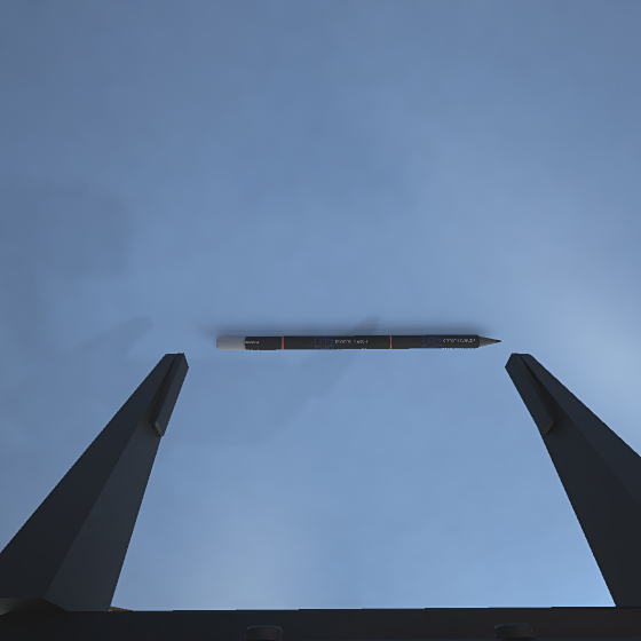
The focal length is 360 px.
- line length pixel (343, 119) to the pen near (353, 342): 10 cm
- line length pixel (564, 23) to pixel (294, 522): 37 cm
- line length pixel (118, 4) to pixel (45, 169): 6 cm
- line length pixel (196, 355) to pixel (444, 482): 22 cm
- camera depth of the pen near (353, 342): 18 cm
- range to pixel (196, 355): 20 cm
